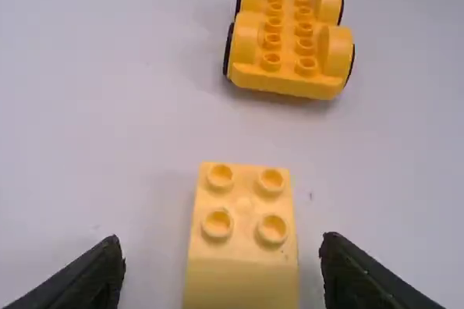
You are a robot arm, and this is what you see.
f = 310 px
the block at pixel column 245, row 203 gripper-relative location	1cm to the right, then 2cm up, then 0cm back
